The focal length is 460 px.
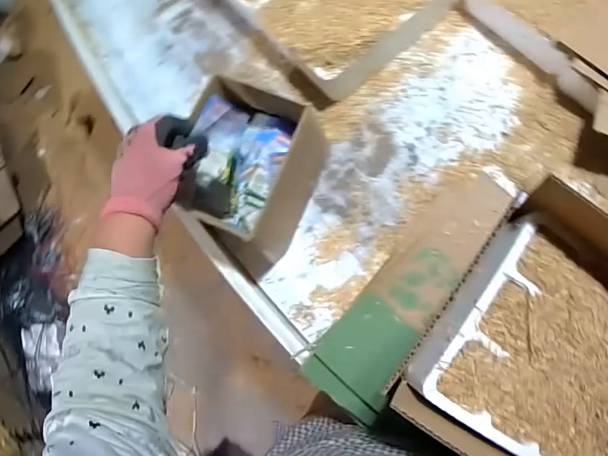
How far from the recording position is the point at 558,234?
345 millimetres

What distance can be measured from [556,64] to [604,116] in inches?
4.26

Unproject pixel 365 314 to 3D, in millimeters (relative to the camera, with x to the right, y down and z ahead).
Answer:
(65, 95, 493)

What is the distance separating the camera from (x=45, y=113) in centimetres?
187.2

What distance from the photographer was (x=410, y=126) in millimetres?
589

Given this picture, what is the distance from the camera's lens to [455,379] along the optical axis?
1.064ft

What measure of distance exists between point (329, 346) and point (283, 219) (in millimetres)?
170

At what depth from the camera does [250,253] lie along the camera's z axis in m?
0.601

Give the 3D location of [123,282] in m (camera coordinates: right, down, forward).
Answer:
(-0.152, 0.048, 0.362)

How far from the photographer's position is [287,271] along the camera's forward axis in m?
0.589

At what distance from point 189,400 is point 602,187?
4.721 ft

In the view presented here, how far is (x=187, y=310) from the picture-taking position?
1.580 metres

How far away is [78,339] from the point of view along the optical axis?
33.5 centimetres

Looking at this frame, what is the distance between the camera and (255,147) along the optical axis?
0.572m

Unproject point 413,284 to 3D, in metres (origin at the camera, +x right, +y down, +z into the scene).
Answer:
(0.116, 0.061, 0.480)
